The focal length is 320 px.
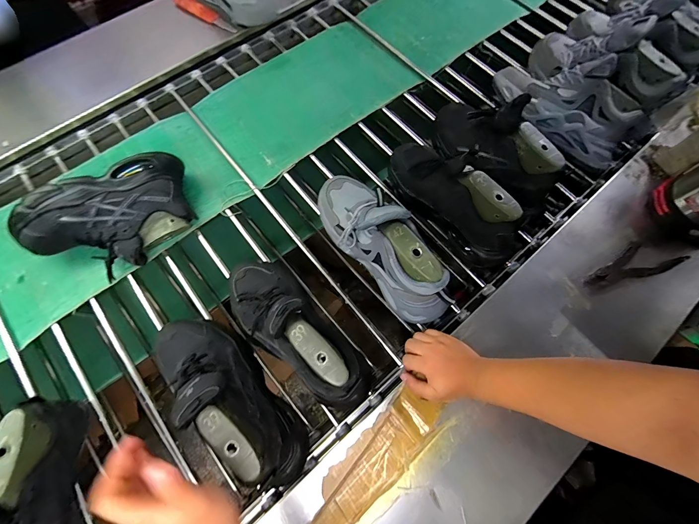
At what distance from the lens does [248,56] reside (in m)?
0.791

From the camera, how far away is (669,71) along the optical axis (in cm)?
60.5

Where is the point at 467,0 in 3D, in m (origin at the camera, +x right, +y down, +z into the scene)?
(0.340, -0.750, 0.906)

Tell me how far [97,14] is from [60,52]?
144.5 centimetres

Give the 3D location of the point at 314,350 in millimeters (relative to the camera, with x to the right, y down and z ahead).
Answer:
(-44, 113, 405)

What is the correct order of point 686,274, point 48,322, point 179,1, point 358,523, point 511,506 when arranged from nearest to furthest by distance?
point 358,523
point 511,506
point 48,322
point 686,274
point 179,1

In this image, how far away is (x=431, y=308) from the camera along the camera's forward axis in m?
0.508

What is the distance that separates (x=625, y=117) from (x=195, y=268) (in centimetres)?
107.9

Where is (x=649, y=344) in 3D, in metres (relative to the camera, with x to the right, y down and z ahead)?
(0.629, 0.173, 0.663)

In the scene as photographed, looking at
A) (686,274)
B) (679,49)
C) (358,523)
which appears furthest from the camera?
(679,49)

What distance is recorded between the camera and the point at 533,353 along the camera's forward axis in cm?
50.9

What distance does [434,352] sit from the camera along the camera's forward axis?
18.36 inches

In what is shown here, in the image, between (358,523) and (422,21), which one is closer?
(358,523)

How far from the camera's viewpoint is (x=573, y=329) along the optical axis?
0.517 m

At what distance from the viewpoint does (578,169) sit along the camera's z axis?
67.7 centimetres

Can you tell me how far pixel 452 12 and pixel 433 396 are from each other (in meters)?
0.987

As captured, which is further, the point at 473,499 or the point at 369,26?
the point at 369,26

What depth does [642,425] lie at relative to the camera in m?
0.279

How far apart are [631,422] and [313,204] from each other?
1.806ft

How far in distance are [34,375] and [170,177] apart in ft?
1.322

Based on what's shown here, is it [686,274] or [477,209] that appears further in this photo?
[686,274]

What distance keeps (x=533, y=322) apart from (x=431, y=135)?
0.429 metres

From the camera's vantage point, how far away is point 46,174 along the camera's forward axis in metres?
0.669
